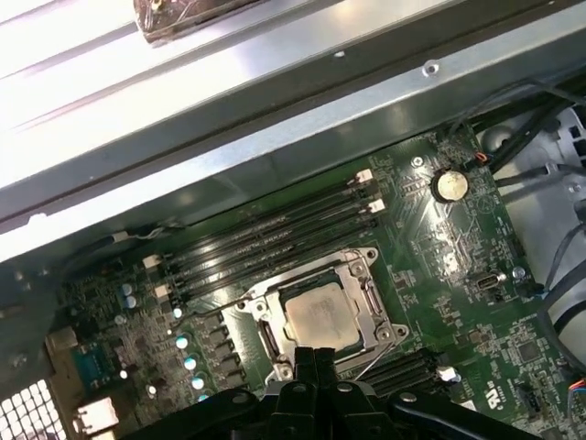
Looking through the camera, point (566, 184) is about 25.5 centimeters away.
The z-distance from the camera to point (413, 307) is 24.3 centimeters.
Measured in 3D, the distance from point (487, 422) to point (340, 292) is 14.4 centimeters.
Point (340, 292) has a depth from the camera of 23.6 centimeters.
